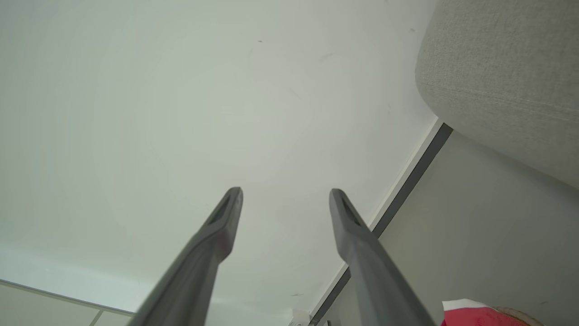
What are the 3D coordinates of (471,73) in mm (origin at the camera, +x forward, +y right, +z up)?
(231, 204, 119)

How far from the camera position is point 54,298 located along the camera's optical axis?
0.876 metres

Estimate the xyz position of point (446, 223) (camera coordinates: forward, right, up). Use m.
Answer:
(0.576, 0.430, -0.112)

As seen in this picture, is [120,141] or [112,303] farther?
[112,303]

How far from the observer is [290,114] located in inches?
23.96

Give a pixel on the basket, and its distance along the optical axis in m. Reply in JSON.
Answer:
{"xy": [516, 312], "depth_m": 0.276}

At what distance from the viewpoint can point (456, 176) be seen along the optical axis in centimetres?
58.5

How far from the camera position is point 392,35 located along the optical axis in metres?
0.519

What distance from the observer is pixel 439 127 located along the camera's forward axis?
2.025ft

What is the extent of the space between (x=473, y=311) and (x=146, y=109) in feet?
2.654

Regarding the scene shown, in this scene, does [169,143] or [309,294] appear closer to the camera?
[169,143]

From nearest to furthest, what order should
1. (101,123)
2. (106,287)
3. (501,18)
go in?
(501,18) < (101,123) < (106,287)

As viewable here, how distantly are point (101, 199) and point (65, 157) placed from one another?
16.5cm

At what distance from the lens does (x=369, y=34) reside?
51.9 centimetres

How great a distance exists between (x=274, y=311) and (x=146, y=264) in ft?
2.014

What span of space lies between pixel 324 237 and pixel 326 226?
0.179ft

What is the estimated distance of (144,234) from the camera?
812mm

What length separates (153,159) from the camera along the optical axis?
67.1 centimetres
